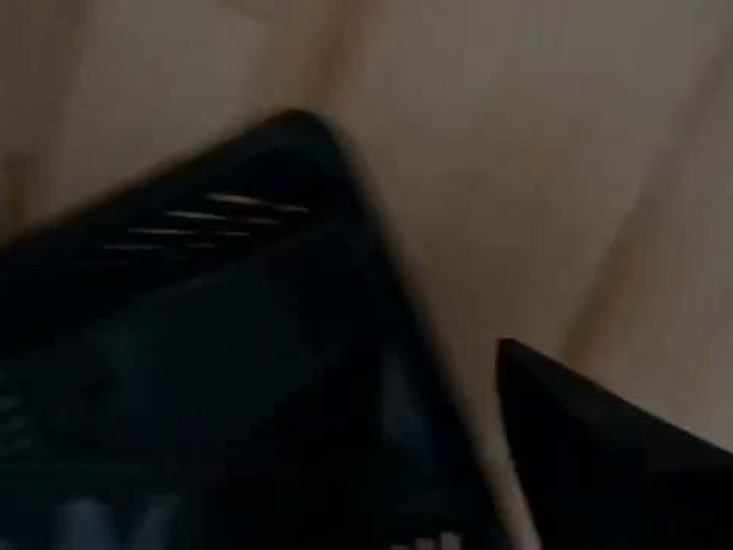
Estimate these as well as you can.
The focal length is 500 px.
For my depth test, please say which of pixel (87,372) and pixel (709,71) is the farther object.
pixel (87,372)

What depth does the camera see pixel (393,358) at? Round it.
approximately 4 inches

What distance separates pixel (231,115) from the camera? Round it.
approximately 4 inches

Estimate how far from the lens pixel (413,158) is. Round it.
approximately 4 inches

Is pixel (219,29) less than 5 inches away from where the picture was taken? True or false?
true

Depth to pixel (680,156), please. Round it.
approximately 3 inches

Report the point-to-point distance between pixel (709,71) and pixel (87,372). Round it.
approximately 6 inches

